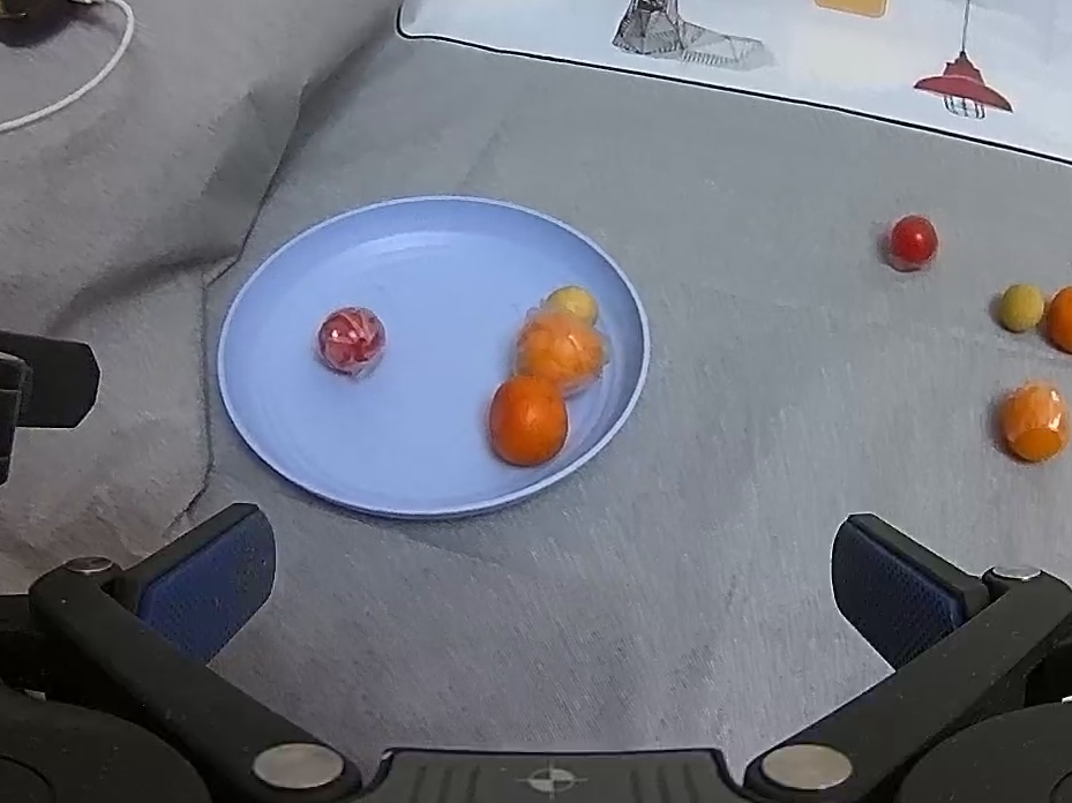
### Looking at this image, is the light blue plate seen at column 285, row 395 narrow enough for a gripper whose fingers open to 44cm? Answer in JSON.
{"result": true}

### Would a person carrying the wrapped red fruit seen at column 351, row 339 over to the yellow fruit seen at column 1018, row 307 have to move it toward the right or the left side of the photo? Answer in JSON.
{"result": "right"}

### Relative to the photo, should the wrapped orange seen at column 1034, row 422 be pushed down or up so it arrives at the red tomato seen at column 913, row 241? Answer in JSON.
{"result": "up"}

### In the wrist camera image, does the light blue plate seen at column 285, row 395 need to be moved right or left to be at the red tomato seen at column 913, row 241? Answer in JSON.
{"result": "right"}

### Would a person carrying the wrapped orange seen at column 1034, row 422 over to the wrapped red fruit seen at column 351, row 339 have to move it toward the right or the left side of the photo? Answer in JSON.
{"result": "left"}

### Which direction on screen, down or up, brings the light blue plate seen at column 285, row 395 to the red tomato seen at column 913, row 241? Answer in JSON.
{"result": "up"}

